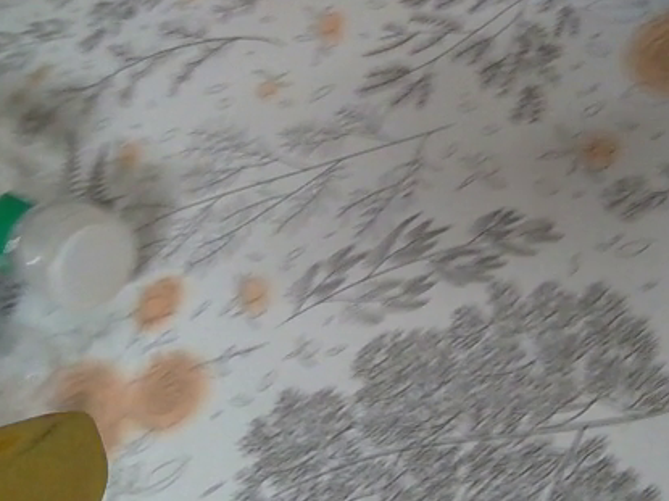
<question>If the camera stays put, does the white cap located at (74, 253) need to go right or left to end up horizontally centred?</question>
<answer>Right</answer>
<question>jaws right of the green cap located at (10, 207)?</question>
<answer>Yes</answer>
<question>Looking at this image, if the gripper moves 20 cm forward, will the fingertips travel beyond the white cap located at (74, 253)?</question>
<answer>Yes</answer>
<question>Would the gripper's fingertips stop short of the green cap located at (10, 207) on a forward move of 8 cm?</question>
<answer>Yes</answer>
